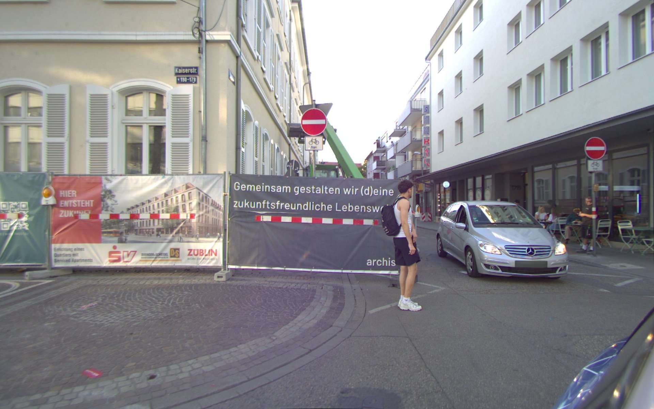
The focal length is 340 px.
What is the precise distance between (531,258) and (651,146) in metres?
7.09

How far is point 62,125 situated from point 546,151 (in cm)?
1684

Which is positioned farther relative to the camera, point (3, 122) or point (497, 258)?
point (3, 122)

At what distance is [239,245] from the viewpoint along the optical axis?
6.58 metres

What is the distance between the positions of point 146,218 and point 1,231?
2903 millimetres

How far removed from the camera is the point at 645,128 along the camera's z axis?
9984 millimetres

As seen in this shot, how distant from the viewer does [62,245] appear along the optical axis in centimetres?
668

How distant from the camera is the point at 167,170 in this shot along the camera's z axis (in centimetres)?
727

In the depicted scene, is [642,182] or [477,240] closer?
[477,240]

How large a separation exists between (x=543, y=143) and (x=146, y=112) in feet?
42.7

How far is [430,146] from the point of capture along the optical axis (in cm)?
3003

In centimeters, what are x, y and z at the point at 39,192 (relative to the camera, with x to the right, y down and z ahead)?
(-563, -16, 671)

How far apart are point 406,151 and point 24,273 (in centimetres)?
3698

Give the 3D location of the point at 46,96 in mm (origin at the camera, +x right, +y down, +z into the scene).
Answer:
(-5909, -2137, 7247)

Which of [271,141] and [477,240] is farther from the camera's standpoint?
[271,141]

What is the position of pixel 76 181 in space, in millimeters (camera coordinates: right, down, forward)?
(-4885, -369, 6713)

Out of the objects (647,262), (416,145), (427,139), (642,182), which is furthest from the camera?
(416,145)

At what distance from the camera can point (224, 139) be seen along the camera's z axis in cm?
729

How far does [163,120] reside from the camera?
24.6ft

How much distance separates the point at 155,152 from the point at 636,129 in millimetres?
13545

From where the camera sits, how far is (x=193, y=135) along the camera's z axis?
7.28m

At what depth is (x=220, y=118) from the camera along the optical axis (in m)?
7.28

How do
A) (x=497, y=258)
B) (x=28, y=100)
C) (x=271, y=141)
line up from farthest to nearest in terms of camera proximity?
(x=271, y=141), (x=28, y=100), (x=497, y=258)
